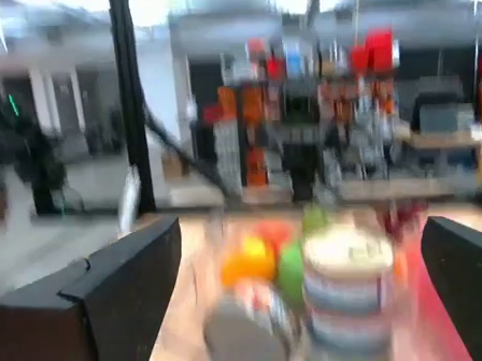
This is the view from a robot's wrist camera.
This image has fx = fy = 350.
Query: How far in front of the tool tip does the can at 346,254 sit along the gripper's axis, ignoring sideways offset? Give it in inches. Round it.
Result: 7 in.
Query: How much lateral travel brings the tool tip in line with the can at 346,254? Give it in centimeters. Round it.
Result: Right by 6 cm.
